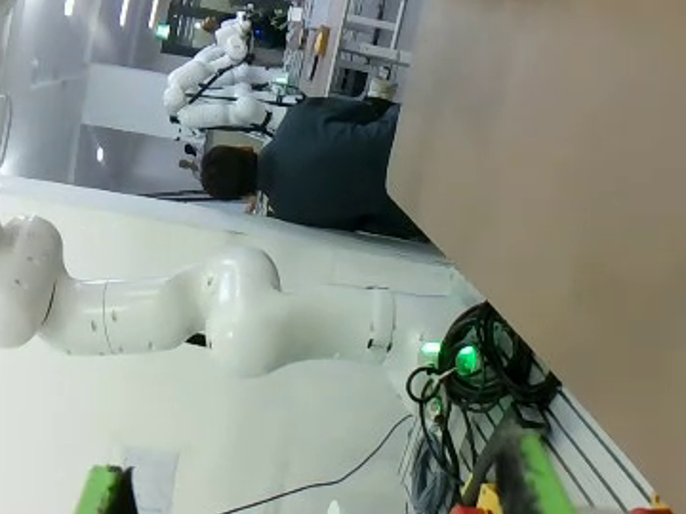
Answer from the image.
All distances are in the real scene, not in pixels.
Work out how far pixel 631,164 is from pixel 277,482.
About 180.7 cm apart.
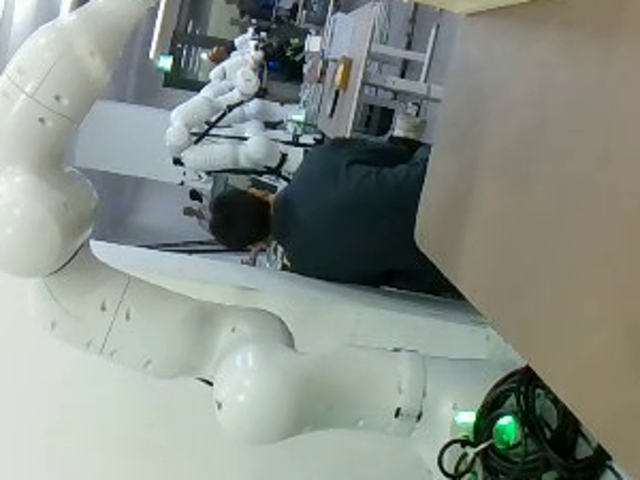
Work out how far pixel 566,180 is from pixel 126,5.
About 51.2 cm apart.
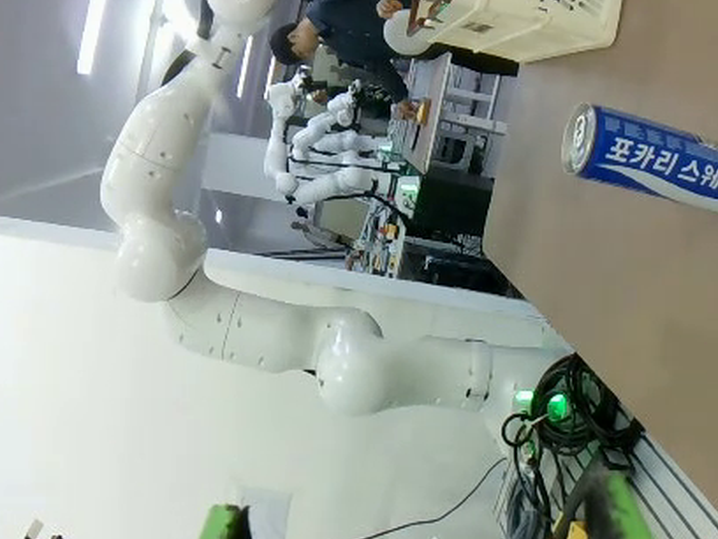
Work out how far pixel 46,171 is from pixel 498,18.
About 258.4 cm apart.
